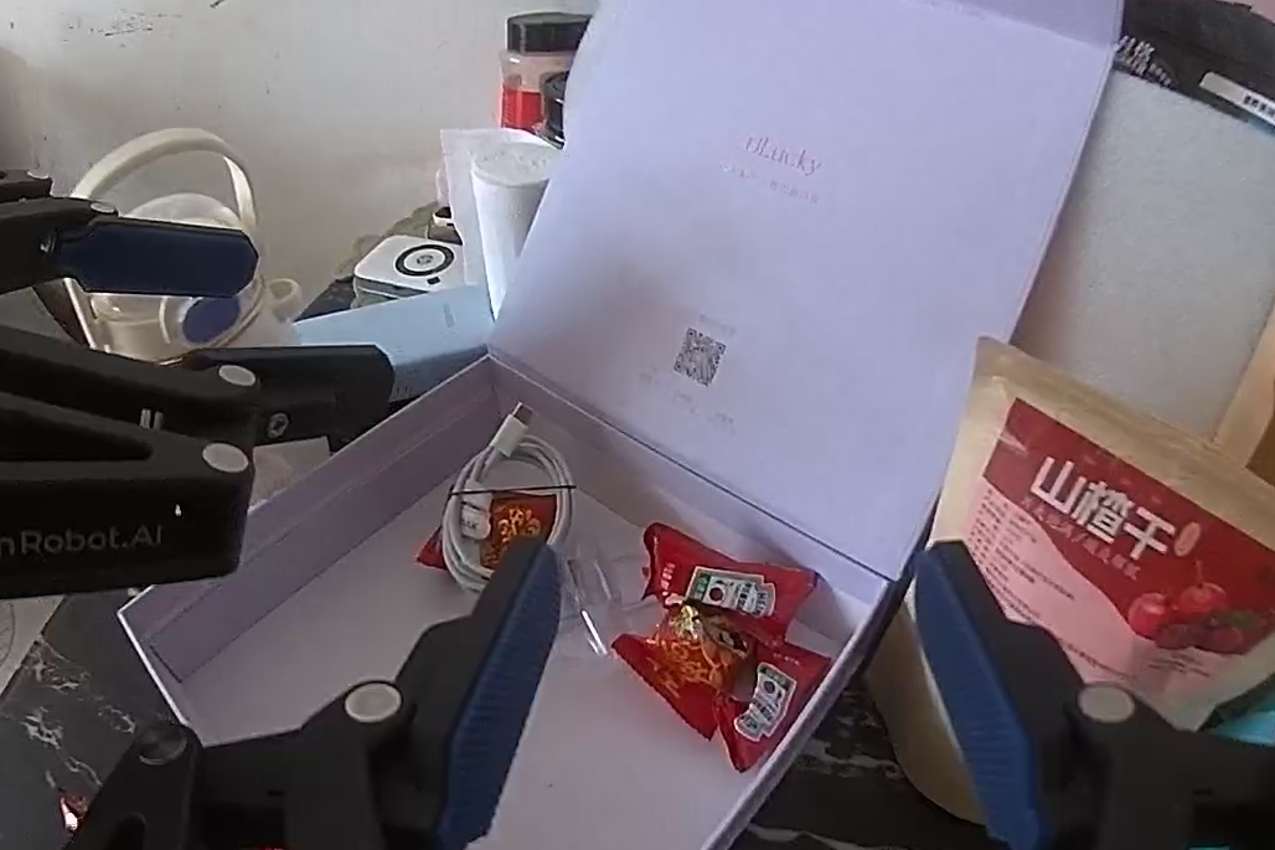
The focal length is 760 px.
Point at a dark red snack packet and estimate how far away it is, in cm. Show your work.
Pixel: (762, 598)
Edges: (649, 560), (798, 608)
Apparent size = √((798 − 649)² + (608 − 560)²) = 157 px
True size ≈ 6.2 cm
Depth = focal length × true size / apparent size = 760 × 6.2 / 157 = 30.0 cm
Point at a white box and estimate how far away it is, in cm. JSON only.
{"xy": [837, 106], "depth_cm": 29.0}
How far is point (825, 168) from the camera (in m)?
0.29
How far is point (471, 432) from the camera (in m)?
0.36
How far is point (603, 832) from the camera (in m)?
0.23
